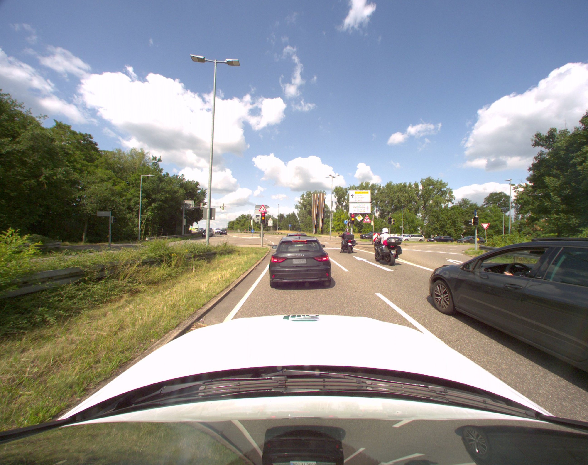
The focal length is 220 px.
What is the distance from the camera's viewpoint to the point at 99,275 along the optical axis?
14.1ft

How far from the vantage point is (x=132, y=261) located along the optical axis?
527 cm

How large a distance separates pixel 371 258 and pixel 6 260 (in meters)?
12.1

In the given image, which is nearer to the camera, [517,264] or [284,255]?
[517,264]

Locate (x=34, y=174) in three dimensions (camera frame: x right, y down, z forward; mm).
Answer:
(-17478, -3700, 14592)

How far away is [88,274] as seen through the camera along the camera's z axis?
13.9 ft

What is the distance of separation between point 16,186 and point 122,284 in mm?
17015

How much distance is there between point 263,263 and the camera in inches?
440

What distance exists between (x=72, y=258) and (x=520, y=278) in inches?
291

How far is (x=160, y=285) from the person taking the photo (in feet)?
16.0

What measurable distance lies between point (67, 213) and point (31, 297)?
2645cm

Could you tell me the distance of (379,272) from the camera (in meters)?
8.09

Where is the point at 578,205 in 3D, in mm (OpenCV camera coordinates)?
(21367, -1956, 16773)

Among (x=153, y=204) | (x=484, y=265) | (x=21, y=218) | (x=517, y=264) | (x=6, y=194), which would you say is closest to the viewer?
(x=517, y=264)

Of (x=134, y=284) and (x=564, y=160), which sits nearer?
(x=134, y=284)

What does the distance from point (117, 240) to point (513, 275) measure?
34.6 m

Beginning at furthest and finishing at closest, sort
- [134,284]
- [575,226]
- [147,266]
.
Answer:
1. [575,226]
2. [147,266]
3. [134,284]

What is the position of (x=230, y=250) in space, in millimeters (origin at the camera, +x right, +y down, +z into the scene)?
(-4131, 1154, 13384)

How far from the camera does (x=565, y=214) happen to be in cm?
1686

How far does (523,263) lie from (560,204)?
23.0 metres

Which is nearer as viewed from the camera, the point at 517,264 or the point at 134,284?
the point at 517,264

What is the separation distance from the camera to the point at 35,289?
3.45 metres

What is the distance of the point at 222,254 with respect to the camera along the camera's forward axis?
11.9 meters
